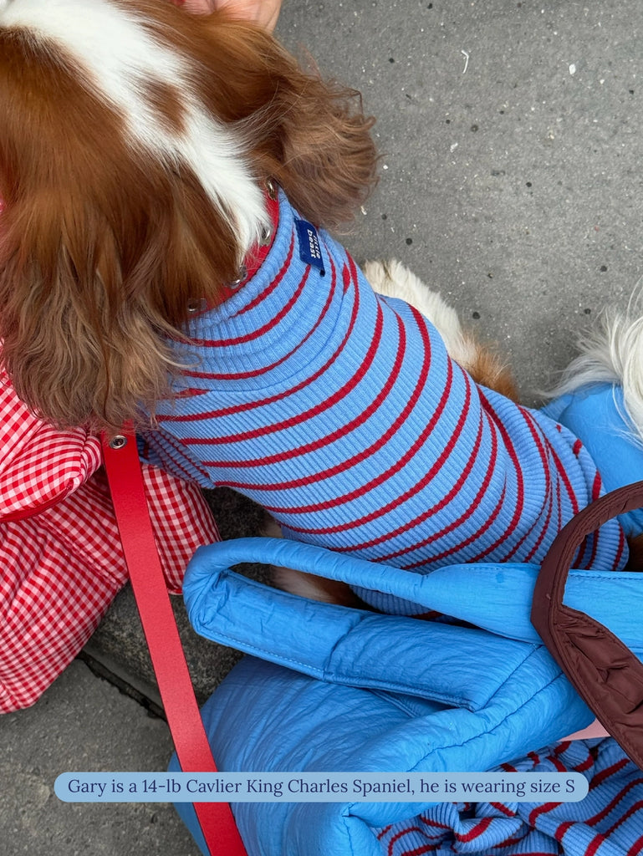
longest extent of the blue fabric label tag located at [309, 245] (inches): 1.3
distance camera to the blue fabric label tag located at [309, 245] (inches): 26.9
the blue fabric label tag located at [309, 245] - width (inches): 0.5
